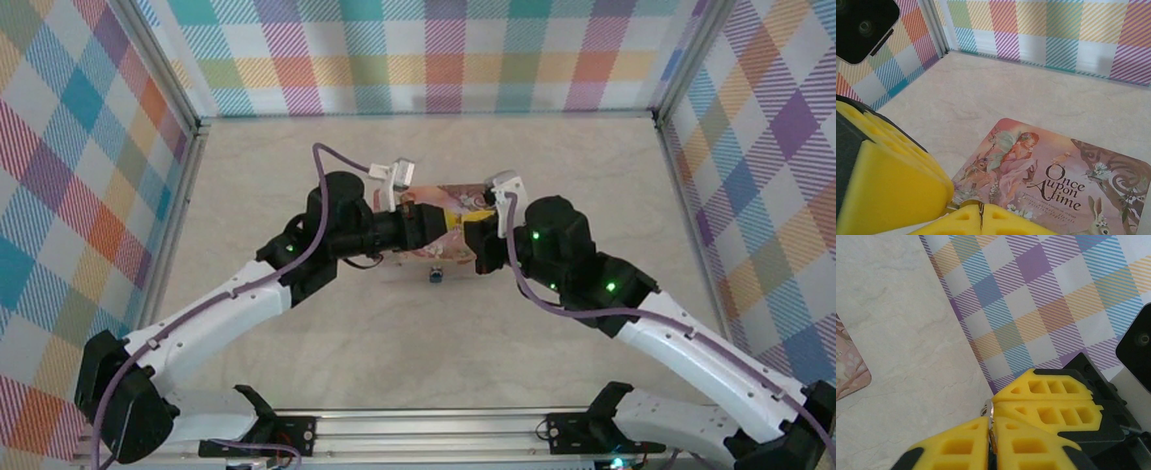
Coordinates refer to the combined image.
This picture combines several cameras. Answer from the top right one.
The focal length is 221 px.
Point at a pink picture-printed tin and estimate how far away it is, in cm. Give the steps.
Location: (1064, 184)
Opposite edges: (964, 165), (1139, 221)
Size in the image = sqrt((1139 - 964)^2 + (221 - 165)^2) = 184 px
True size ≈ 24.5 cm
Distance = focal length * true size / size in the image = 221 * 24.5 / 184 = 29.4 cm
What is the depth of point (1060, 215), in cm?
28.2
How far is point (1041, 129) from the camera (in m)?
0.378
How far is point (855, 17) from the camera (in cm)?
10.7
